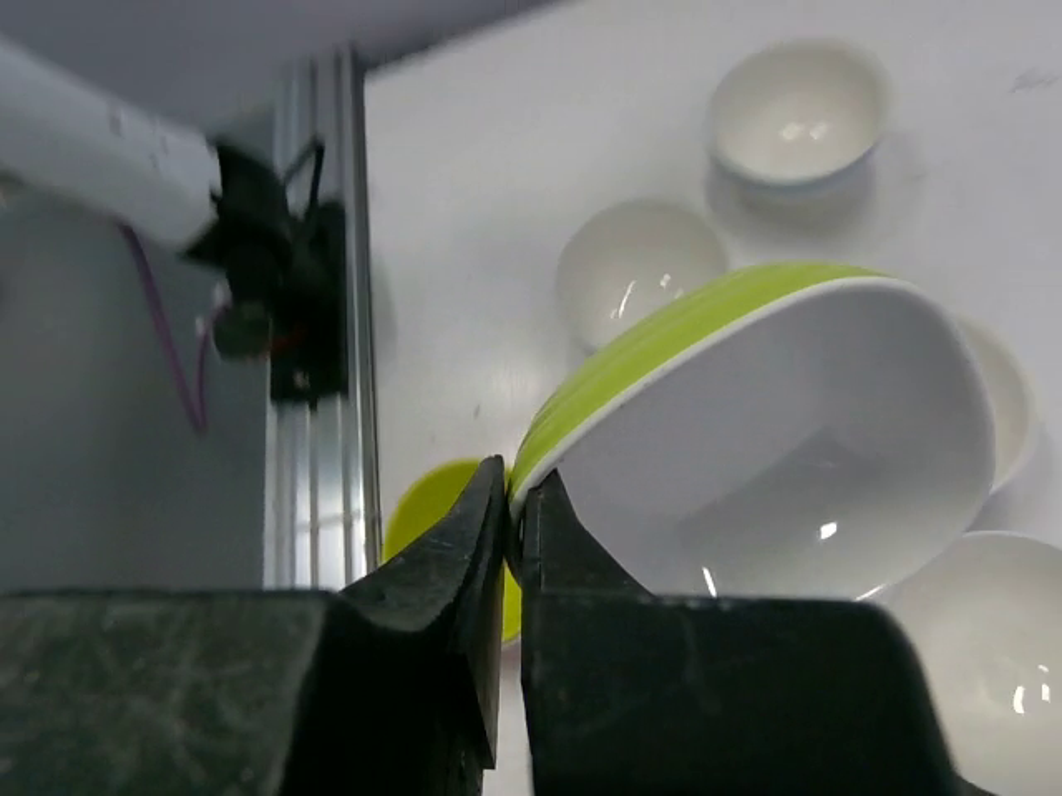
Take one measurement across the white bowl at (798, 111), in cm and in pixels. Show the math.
True size ≈ 11.4 cm
Edges: (711, 113), (885, 113)
Size in pixels = 885 - 711 = 174 px
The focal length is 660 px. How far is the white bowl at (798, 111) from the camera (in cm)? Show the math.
Depth = focal length * true size / size in pixels = 660 * 11.4 / 174 = 43.2 cm
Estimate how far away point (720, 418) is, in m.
0.175
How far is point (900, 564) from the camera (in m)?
0.171
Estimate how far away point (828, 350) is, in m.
0.159
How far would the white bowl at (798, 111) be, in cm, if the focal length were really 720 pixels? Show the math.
Depth = focal length * true size / size in pixels = 720 * 11.4 / 174 = 47.2 cm
